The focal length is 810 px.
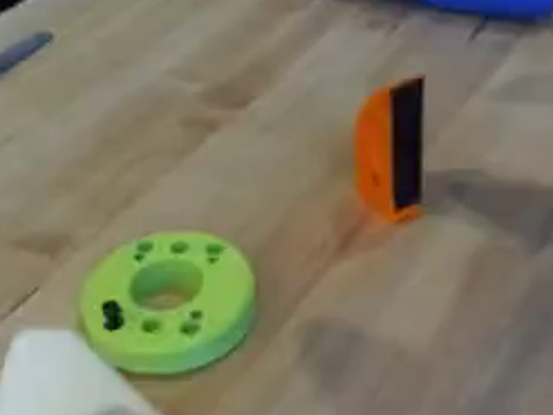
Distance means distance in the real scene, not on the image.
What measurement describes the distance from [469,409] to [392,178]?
0.448 feet

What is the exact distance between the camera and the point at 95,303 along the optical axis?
403mm

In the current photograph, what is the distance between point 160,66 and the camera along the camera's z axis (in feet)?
2.110

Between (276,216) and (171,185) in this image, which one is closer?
(276,216)

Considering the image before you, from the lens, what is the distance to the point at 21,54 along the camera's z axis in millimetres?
676

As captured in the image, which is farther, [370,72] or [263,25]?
[263,25]

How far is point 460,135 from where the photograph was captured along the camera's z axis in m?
0.524

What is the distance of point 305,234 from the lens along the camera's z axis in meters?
0.461

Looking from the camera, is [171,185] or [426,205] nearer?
[426,205]

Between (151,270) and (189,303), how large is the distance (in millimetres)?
38

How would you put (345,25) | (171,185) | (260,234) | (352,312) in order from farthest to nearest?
1. (345,25)
2. (171,185)
3. (260,234)
4. (352,312)

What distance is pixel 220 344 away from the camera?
0.385m

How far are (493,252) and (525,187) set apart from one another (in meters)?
0.061

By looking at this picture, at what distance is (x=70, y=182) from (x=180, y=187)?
75mm

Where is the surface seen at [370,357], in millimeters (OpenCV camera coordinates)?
(44, 70, 384)

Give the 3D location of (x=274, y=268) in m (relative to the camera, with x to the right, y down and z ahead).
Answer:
(-0.001, 0.033, 0.439)

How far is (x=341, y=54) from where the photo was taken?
626 millimetres

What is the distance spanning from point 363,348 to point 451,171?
0.497 ft

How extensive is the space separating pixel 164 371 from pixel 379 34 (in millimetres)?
367

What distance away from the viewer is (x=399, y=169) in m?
0.444

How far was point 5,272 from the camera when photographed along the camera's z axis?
45.8 centimetres

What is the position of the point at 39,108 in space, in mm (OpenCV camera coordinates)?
(-179, -74, 606)

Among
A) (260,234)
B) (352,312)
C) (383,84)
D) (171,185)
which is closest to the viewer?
(352,312)
